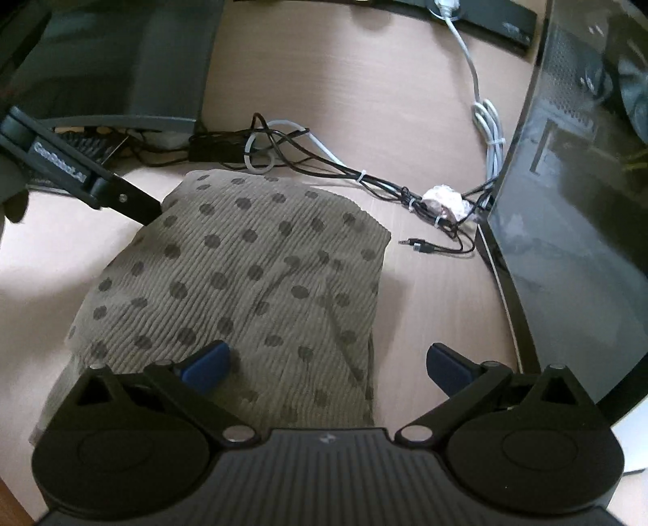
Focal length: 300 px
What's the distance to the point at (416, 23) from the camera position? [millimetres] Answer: That's 310 millimeters.
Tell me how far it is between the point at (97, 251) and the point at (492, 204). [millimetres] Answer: Best guess: 477 millimeters.
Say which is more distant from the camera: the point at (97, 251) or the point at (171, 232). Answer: The point at (97, 251) is farther.
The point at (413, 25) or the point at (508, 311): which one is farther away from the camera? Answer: The farther one is the point at (413, 25).
